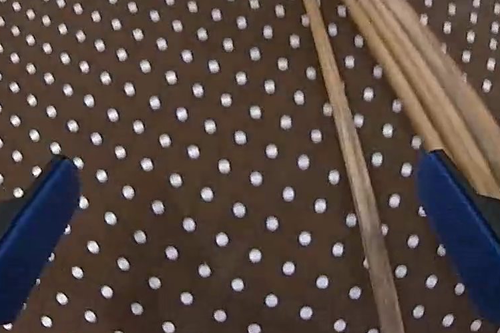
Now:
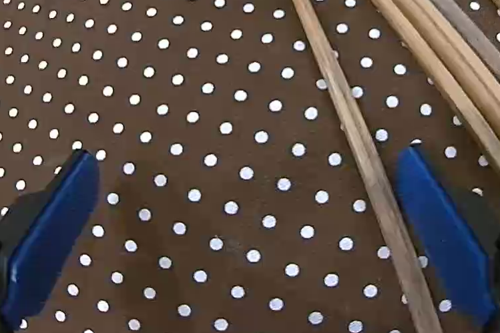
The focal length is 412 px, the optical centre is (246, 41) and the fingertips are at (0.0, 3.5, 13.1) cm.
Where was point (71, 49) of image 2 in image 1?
[78, 66]
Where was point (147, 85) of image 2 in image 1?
[151, 114]
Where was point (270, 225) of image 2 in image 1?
[256, 259]
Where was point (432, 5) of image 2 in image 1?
[432, 74]
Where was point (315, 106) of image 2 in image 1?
[308, 156]
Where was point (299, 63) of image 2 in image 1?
[297, 114]
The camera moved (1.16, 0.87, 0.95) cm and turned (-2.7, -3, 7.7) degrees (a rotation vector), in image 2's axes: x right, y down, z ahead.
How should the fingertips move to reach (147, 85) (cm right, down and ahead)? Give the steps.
In image 1: (151, 114)
Lens distortion: small
Corrected for the turn = (151, 114) rotated by (2.7, 3, -7.7) degrees = (183, 104)
Parallax in x = 183 − 147 = 36 px
Pixels from centre = 183 − 246 = -63 px
Depth = (focal length × move right − pixels from centre × move ahead) ÷ parallax = (412 × 1.16 − (-63) × 0.95) ÷ 36 = (477.92 − (-59.85)) ÷ 36 = 537.77 ÷ 36 = 14.9 cm
Right of the camera = (x − centre x) × depth ÷ focal length = (147 − 246) × 14.9 ÷ 412 = -3.6 cm
Down from the camera = (y − centre y) × depth ÷ focal length = (85 − 41) × 14.9 ÷ 412 = 1.6 cm
Offset = (right, down, depth) − fingertips = (-3.6, 1.6, 14.9) − (0.0, 3.5, 13.1) = (-3.6, -1.9, 1.8) cm
Would the fingertips close on that exact spot? no
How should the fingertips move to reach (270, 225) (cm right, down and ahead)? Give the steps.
In image 1: (256, 259)
Lens distortion: too large to triangulate
Estimated depth ≈ 11.4 cm
Right of the camera ≈ 0.7 cm
Down from the camera ≈ 5.5 cm
Offset = (right, down, depth) − fingertips = (0.7, 5.5, 11.4) − (0.0, 3.5, 13.1) = (0.7, 2.0, -1.7) cm
Would the fingertips close on that exact spot? maybe
